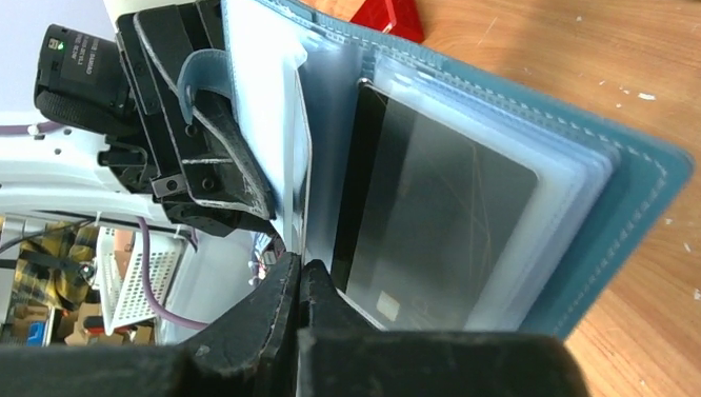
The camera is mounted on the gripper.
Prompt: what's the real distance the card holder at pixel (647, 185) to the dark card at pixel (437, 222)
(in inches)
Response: The distance from the card holder at pixel (647, 185) to the dark card at pixel (437, 222) is 2.0 inches.

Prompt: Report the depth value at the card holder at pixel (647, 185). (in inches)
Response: The estimated depth of the card holder at pixel (647, 185) from the camera is 3.5 inches.

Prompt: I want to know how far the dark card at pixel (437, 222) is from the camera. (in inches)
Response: From the lens, the dark card at pixel (437, 222) is about 5.0 inches away.

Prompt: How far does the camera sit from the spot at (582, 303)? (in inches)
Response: The spot at (582, 303) appears at a camera distance of 4.3 inches.

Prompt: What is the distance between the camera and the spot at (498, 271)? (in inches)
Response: The spot at (498, 271) sits 4.5 inches from the camera.

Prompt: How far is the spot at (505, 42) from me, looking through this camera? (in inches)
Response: Looking through the camera, the spot at (505, 42) is about 12.8 inches away.

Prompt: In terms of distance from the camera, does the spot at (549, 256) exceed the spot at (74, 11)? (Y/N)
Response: N.

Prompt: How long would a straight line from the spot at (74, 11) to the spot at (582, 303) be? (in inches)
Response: The direct distance between the spot at (74, 11) and the spot at (582, 303) works out to 28.0 inches.

